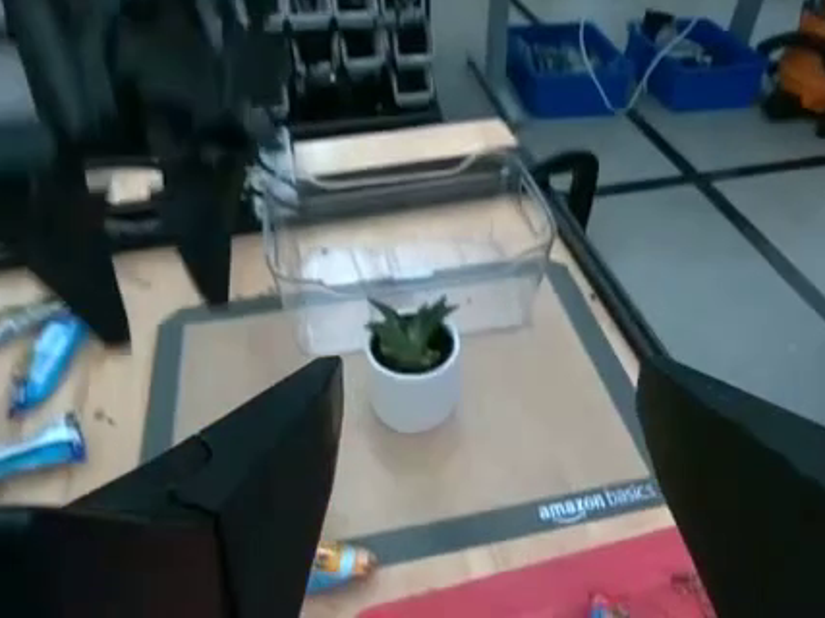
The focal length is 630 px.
the plant pot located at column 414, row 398 sideways correction (cm; use signs: + is right) = -2.4
end effector to the plant pot axial (cm) = 32.5
